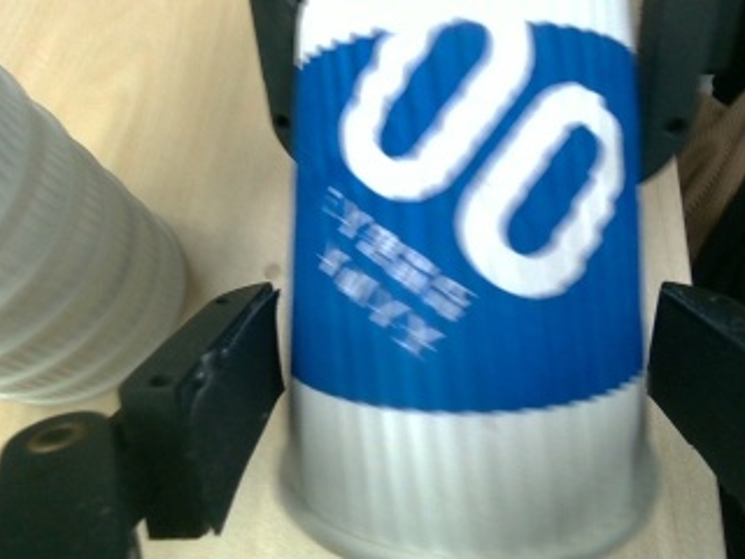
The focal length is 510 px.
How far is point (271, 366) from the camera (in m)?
0.09
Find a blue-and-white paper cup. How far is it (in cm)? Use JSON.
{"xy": [471, 453], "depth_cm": 7.2}
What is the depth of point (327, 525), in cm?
8.1
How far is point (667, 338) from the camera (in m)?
0.08
